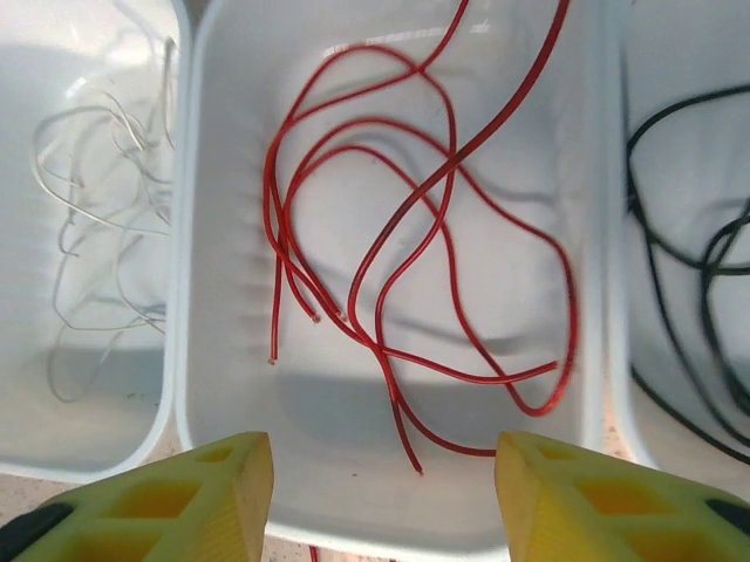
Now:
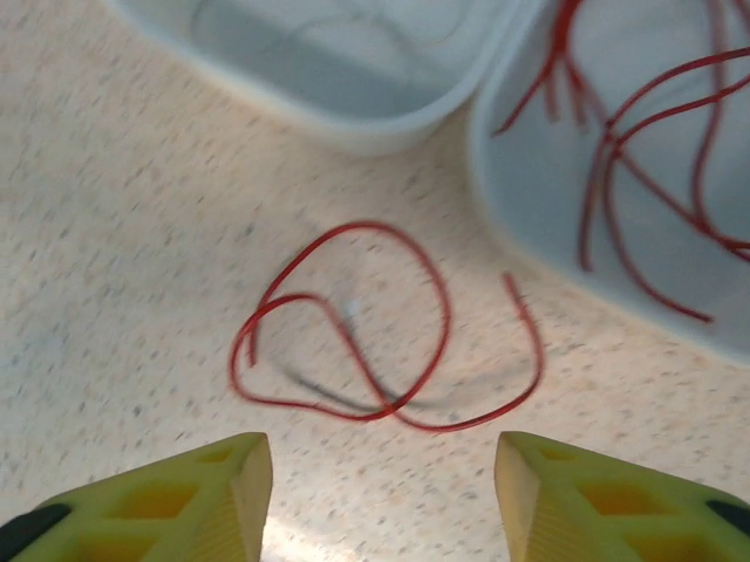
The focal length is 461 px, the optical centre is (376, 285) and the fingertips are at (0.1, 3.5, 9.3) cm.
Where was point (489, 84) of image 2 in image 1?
[178, 392]
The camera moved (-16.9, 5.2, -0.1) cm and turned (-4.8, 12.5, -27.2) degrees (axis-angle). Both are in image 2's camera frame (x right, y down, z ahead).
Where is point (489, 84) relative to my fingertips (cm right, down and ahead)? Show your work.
Same point in image 1: (178, 392)
Lens distortion: small
With the camera's turn undone = (178, 392) rotated by (4.8, -12.5, 27.2) degrees = (27, 225)
Disparity in x = 27 - 489 = -462 px
Pixels from centre = 27 - 376 = -349 px
Depth = (focal length · move right - pixels from centre · move ahead) / disparity = (461 · (-16.9) - (-349) · (-0.1)) / (-462) = (-7790.9 - 34.9) / (-462) = -7825.8 / (-462) = 16.9 cm
Right of the camera = (x - centre x) · depth / focal length = (489 - 376) · 16.9 / 461 = 4.1 cm
Down from the camera = (y - centre y) · depth / focal length = (84 - 285) · 16.9 / 461 = -7.4 cm
Offset = (right, down, depth) - fingertips = (4.1, -7.4, 16.9) - (0.1, 3.5, 9.3) = (4.0, -10.9, 7.6) cm
If I closed now, would that point be between the fingertips? no
